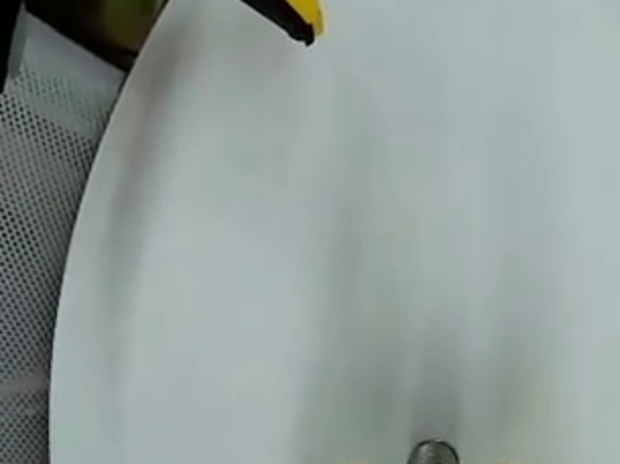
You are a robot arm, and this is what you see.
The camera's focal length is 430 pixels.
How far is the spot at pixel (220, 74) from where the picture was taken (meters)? 0.213m or so.
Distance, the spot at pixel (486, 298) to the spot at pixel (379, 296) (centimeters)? Estimated: 3.8cm.
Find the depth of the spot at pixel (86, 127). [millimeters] Roughly 228mm from the viewpoint.
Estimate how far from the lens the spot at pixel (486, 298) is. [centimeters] Roughly 13.9cm from the viewpoint.
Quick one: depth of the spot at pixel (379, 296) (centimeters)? 15.0cm, roughly.
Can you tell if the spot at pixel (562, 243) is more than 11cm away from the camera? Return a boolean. true
